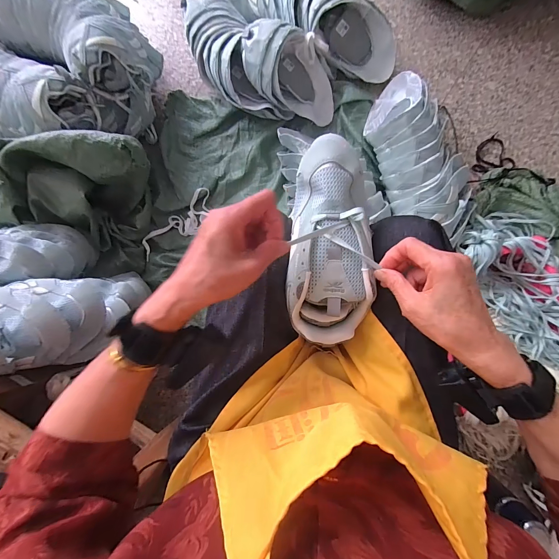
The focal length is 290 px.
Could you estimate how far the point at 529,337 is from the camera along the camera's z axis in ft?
2.04

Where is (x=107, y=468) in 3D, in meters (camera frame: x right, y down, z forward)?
(-0.157, 0.174, 0.271)

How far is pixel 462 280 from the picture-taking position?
0.861 ft

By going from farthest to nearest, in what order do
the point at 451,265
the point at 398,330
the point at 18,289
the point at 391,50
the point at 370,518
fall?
1. the point at 391,50
2. the point at 18,289
3. the point at 398,330
4. the point at 451,265
5. the point at 370,518

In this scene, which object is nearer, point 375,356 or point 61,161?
point 375,356

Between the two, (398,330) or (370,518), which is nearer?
(370,518)

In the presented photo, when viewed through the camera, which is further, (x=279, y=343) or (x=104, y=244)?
(x=104, y=244)

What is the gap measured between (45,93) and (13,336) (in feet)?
1.58

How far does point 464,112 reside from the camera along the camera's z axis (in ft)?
2.61

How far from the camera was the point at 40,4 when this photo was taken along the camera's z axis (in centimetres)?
63.2

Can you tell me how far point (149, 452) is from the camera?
0.53 meters

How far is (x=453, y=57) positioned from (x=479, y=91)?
126 millimetres

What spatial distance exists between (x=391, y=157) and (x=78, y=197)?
0.75 meters

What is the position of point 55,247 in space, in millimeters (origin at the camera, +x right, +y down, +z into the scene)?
(-488, -70, 656)

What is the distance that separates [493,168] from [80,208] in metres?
1.06

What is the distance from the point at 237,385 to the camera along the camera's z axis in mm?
358

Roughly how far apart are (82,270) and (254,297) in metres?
0.60

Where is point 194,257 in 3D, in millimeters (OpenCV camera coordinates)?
(-75, -19, 263)

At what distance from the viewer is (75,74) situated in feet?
2.11

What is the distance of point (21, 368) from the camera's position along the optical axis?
0.55 metres

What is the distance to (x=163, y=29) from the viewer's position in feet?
2.98

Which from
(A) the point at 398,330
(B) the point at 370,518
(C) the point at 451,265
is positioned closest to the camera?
(B) the point at 370,518

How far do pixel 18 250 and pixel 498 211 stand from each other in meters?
1.10
